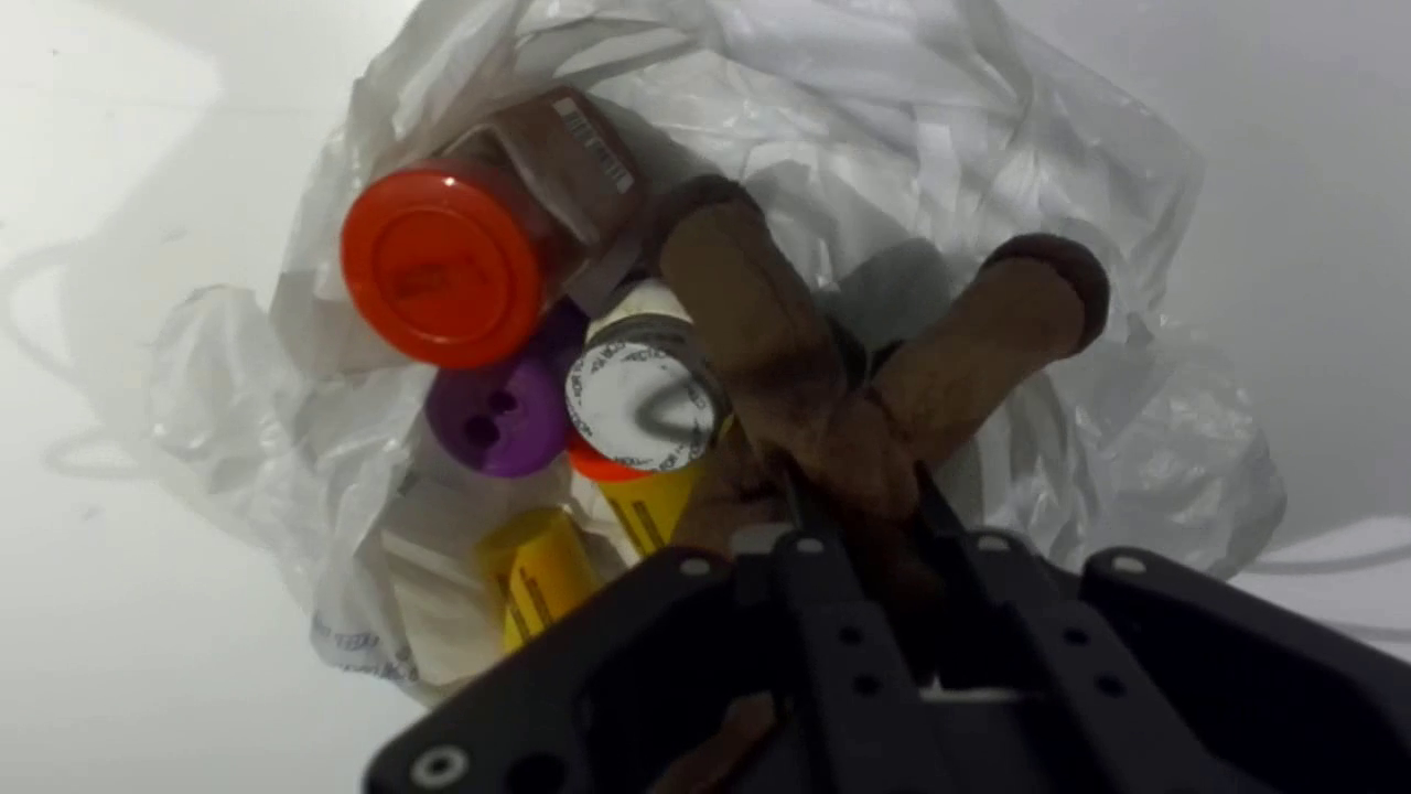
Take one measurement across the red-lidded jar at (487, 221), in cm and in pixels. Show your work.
Physical size ≈ 4.0 cm
Opposite edges: (445, 149), (542, 313)
Size in pixels = √((542 - 445)² + (313 - 149)²) = 191 px
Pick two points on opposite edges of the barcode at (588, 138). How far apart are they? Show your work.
Physical size ≈ 2.9 cm
Opposite edges: (558, 100), (629, 189)
Size in pixels = √((629 - 558)² + (189 - 100)²) = 114 px
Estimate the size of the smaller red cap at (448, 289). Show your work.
Physical size ≈ 4.6 cm
Opposite edges: (414, 167), (470, 368)
Size in pixels = √((470 - 414)² + (368 - 167)²) = 209 px
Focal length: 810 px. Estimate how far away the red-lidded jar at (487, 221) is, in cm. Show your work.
Distance = focal length · physical size / size in pixels = 810 · 4.0 / 191 = 17.0 cm
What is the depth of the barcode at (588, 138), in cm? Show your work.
Distance = focal length · physical size / size in pixels = 810 · 2.9 / 114 = 20.6 cm
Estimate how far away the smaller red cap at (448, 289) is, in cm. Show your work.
Distance = focal length · physical size / size in pixels = 810 · 4.6 / 209 = 17.8 cm
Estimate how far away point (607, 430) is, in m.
0.216
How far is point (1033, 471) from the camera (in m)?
0.257
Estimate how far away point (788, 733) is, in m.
0.091
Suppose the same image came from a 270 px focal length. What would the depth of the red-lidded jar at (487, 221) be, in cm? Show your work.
Distance = focal length · physical size / size in pixels = 270 · 4.0 / 191 = 5.7 cm
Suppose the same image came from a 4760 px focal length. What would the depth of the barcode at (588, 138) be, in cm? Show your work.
Distance = focal length · physical size / size in pixels = 4760 · 2.9 / 114 = 121.1 cm
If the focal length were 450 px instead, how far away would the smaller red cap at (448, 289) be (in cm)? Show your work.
Distance = focal length · physical size / size in pixels = 450 · 4.6 / 209 = 9.9 cm
